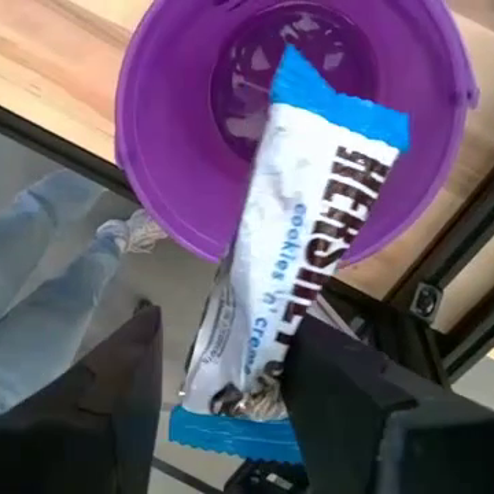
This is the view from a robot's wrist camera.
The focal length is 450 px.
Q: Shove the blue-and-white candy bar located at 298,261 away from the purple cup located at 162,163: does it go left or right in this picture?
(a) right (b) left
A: (a) right
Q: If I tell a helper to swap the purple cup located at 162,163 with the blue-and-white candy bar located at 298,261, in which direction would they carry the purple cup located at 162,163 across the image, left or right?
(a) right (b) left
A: (a) right
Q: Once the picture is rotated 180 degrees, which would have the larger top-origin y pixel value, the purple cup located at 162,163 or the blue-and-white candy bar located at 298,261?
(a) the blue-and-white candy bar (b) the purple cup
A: (b) the purple cup
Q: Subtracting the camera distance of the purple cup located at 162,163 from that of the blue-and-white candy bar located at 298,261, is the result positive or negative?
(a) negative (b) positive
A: (a) negative
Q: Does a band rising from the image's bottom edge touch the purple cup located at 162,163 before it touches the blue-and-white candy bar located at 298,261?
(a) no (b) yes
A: (a) no
